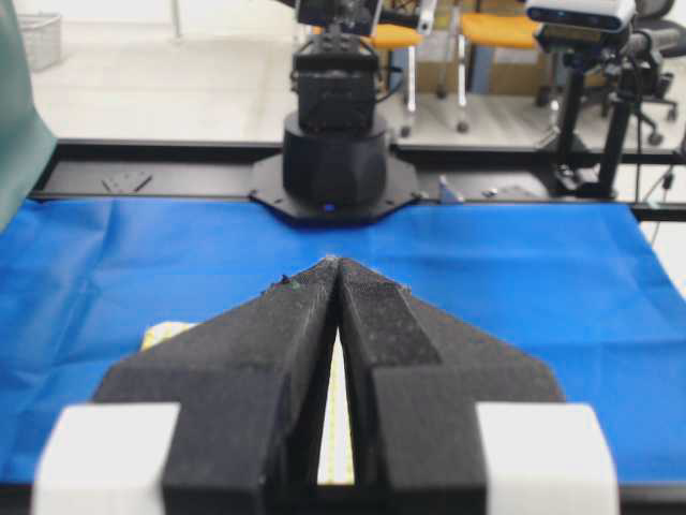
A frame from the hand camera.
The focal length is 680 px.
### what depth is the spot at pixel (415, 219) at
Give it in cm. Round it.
77 cm

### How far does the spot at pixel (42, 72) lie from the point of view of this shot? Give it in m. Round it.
3.94 m

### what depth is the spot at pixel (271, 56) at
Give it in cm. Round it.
428 cm

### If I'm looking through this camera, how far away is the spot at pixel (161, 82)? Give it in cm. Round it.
382 cm

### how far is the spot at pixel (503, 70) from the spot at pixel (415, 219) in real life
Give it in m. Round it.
3.14 m

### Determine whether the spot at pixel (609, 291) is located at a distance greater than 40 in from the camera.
No

